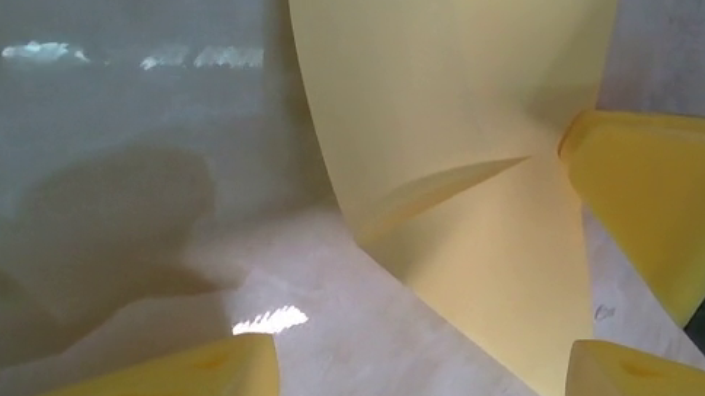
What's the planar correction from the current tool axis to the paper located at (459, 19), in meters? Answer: 0.007 right / 0.045 up
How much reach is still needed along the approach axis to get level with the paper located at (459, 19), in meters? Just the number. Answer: 0.047
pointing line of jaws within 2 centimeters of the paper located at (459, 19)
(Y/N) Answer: N
